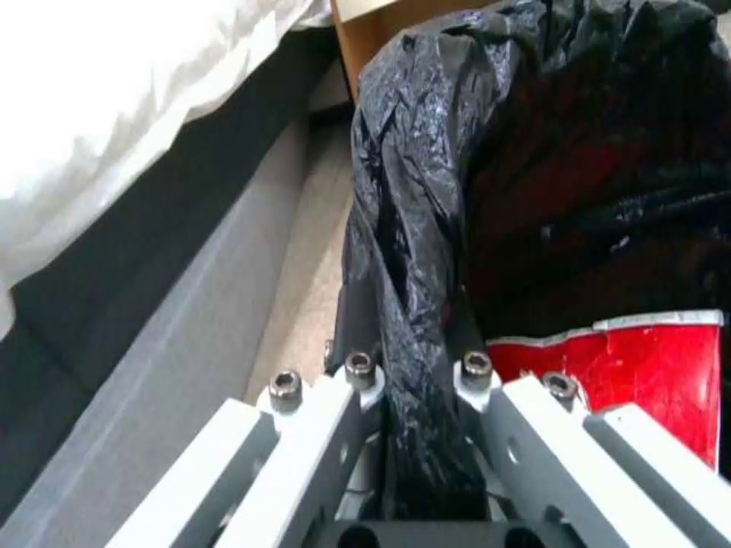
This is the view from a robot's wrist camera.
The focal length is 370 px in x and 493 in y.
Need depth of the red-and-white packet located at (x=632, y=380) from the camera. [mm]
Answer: 198 millimetres
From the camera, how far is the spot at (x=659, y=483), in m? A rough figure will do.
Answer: 0.07 metres
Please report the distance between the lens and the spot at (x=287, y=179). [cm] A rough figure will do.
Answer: 87 centimetres
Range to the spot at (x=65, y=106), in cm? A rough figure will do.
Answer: 31 centimetres
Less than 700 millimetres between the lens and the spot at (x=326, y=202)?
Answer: no
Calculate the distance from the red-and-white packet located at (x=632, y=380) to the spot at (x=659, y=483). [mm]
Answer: 160 millimetres
